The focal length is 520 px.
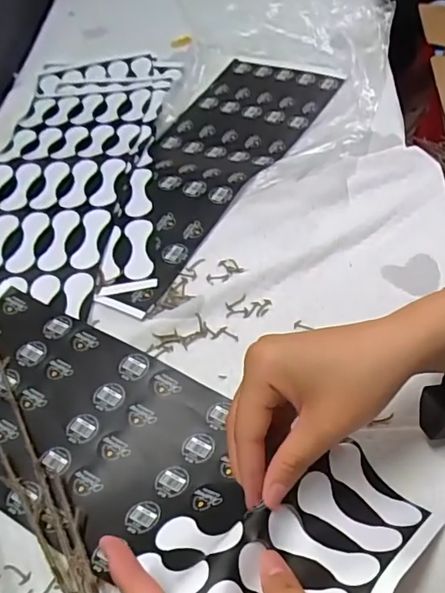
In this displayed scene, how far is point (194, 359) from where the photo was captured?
40.3 centimetres

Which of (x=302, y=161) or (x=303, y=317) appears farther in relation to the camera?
(x=302, y=161)

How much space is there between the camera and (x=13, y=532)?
1.094 feet

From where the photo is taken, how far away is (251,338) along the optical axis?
40.7 cm

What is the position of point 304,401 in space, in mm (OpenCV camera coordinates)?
(43, 56, 261)

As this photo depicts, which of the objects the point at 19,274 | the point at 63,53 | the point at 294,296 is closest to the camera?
the point at 294,296

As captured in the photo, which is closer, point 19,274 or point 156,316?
point 156,316

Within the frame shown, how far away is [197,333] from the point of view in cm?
42.0

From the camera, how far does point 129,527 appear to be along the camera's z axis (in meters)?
0.317

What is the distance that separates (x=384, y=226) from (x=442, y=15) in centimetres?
92.1

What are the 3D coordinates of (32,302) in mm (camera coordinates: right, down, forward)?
(-152, 13, 465)

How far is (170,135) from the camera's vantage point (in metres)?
0.637

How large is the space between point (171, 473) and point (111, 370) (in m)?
0.099

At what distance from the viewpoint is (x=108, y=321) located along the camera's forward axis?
44.1 cm

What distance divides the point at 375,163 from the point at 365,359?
0.312 metres

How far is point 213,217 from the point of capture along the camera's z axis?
504mm

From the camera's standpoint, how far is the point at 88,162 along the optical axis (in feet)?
1.919

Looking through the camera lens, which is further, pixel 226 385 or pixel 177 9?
pixel 177 9

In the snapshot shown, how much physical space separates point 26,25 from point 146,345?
647mm

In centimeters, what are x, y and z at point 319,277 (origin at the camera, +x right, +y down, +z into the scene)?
(8.3, -1.1, 44.0)

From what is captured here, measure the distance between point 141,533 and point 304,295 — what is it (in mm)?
222

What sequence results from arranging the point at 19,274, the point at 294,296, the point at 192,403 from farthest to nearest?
1. the point at 19,274
2. the point at 294,296
3. the point at 192,403

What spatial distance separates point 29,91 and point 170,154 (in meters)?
0.243
